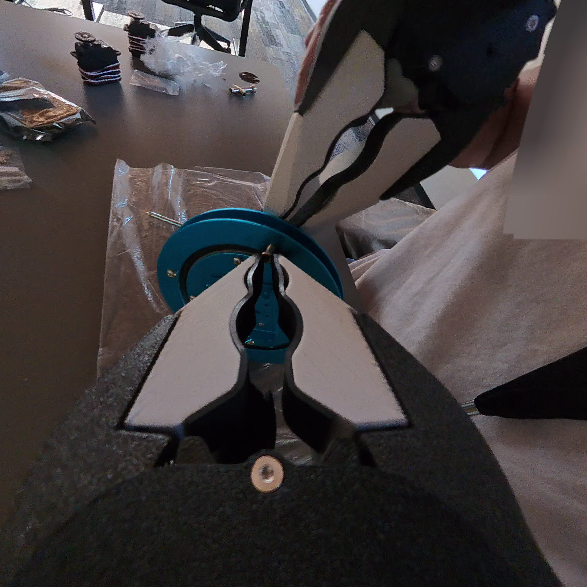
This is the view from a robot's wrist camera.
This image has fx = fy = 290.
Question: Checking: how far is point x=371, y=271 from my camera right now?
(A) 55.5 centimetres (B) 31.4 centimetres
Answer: B

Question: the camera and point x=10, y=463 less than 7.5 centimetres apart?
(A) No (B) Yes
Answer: A

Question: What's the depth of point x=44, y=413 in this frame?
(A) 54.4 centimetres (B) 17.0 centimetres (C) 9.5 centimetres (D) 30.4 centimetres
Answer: B

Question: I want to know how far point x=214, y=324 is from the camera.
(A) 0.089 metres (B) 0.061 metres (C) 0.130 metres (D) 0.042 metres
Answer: A

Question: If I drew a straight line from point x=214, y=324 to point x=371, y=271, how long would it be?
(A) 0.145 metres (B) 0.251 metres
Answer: B

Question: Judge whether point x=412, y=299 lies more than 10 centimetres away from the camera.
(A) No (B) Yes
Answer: B

